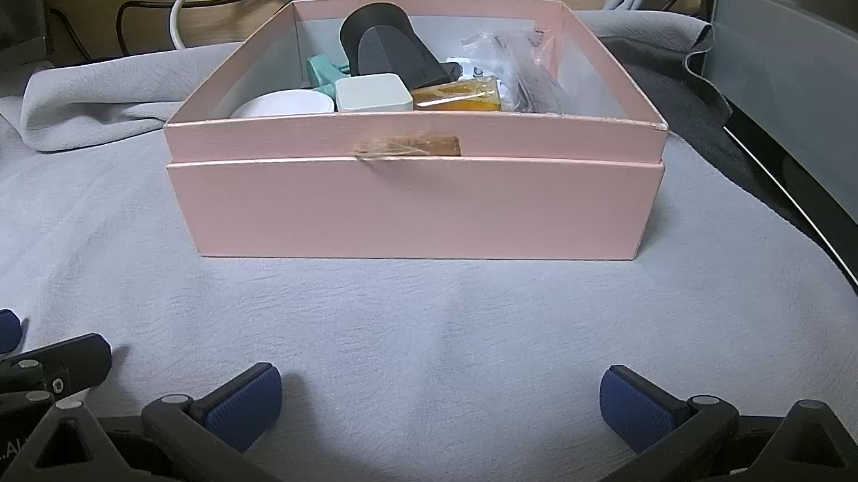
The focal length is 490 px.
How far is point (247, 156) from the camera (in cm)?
17.3
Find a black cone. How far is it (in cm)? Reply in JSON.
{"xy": [391, 53], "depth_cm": 27.8}
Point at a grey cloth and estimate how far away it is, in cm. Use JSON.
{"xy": [74, 259], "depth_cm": 20.2}
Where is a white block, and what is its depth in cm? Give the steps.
Position in the image: (373, 94)
Edges: (334, 95), (409, 92)
Size in pixels = sqrt((409 - 334)^2 + (95 - 92)^2) = 75 px
True size ≈ 3.6 cm
Distance from the camera = focal length * true size / size in pixels = 490 * 3.6 / 75 = 23.5 cm
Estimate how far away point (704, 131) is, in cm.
29.4
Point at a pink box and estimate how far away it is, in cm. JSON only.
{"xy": [417, 213], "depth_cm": 19.1}
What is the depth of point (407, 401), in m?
0.15
